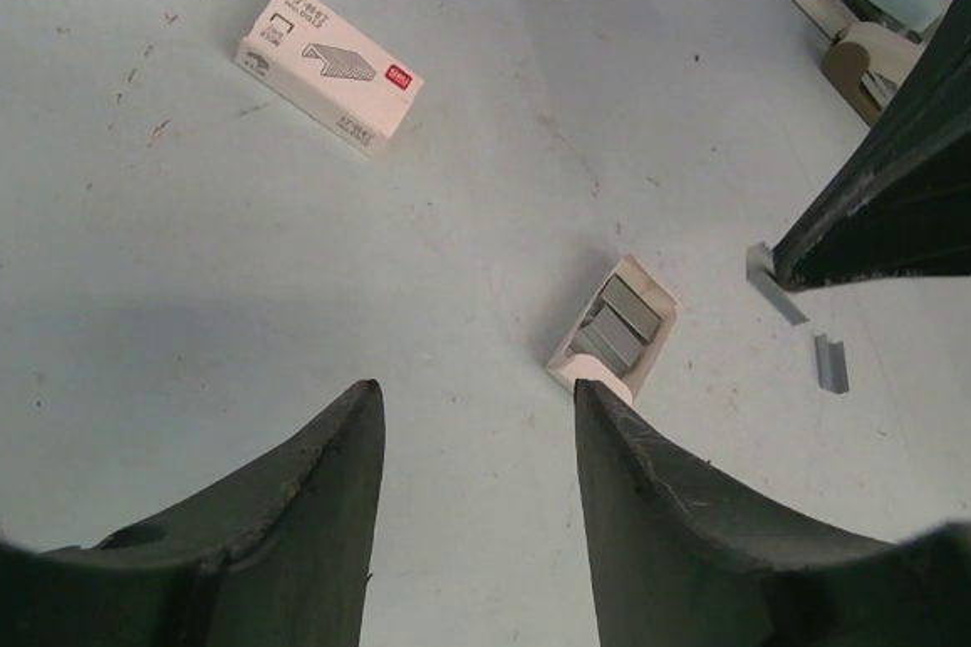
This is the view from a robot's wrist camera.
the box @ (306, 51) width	3.2 centimetres
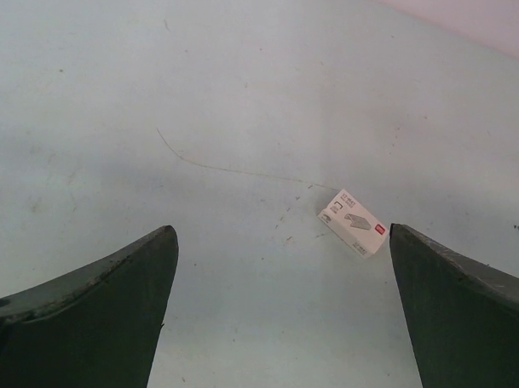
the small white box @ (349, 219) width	3.2 centimetres
